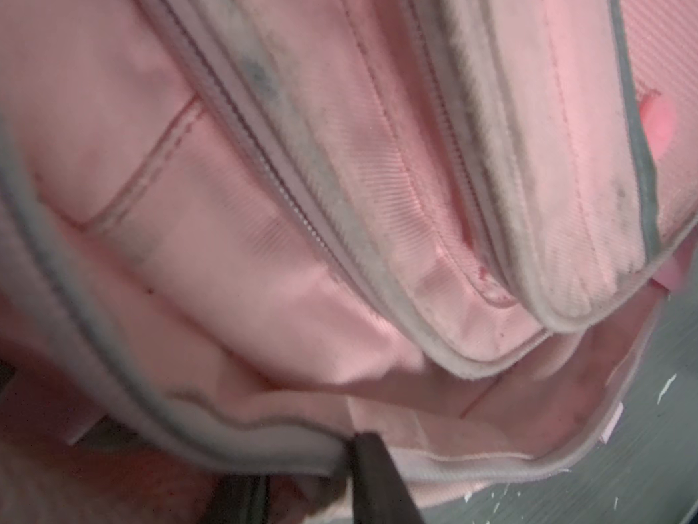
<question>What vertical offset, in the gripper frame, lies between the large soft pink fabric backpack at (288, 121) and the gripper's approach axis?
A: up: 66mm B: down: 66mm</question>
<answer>A: up: 66mm</answer>
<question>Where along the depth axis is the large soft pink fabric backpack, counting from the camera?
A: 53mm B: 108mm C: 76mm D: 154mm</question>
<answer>C: 76mm</answer>
